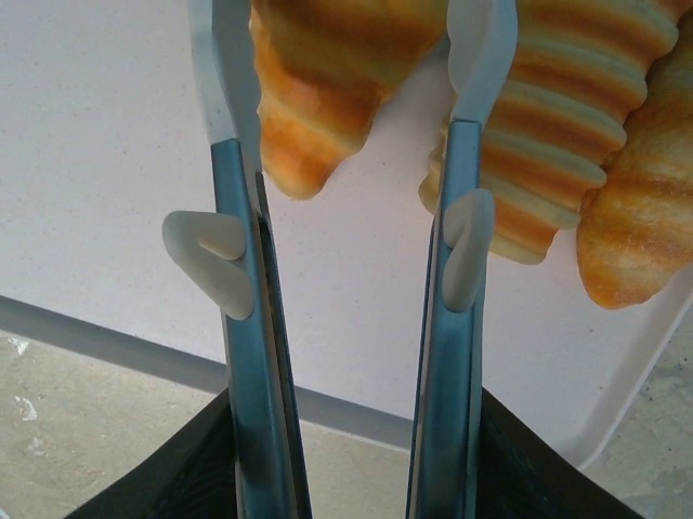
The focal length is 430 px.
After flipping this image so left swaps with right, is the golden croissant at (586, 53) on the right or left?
Left.

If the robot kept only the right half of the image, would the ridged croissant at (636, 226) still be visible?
Yes.

